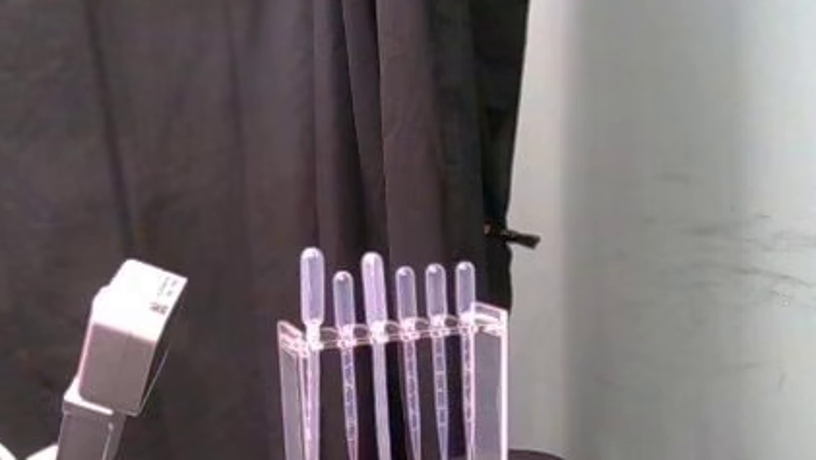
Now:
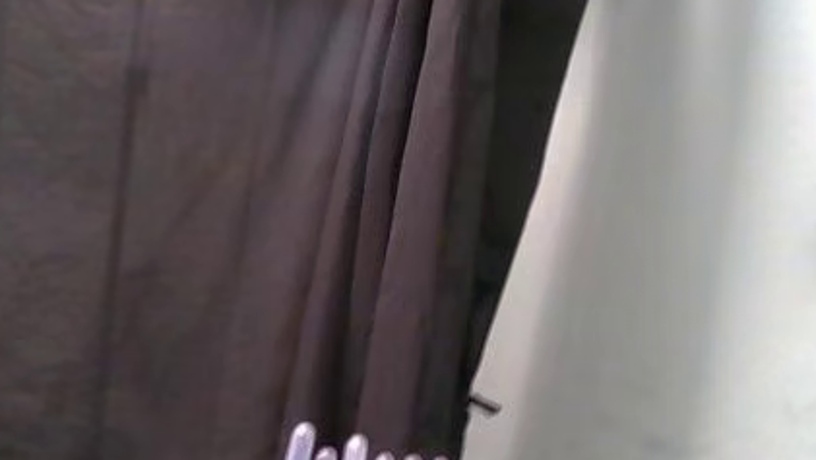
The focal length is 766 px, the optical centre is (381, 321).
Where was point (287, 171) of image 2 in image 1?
[266, 40]
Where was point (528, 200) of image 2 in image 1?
[523, 9]
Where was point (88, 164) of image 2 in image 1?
[66, 82]
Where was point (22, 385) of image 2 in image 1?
[66, 318]
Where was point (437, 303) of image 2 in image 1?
[444, 130]
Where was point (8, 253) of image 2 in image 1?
[16, 192]
